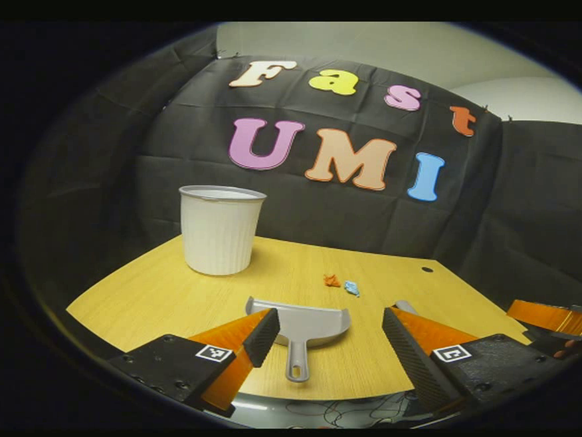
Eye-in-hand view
Camera-to-white ribbed garbage bin seen at [221, 232] range? (Unit: m) A rough figure will do. Number only. 0.43
Tell me whether the point at [414, 161] is closer to the camera than the grey dustpan seen at [307, 322]. Answer yes or no. No
the depth at the wooden desk seen at [173, 298]? (Unit: m) A rough figure will do. Number only. 0.34
Depth to the point at [167, 157], please. (Unit: m) A rough figure will do. Number only. 0.76
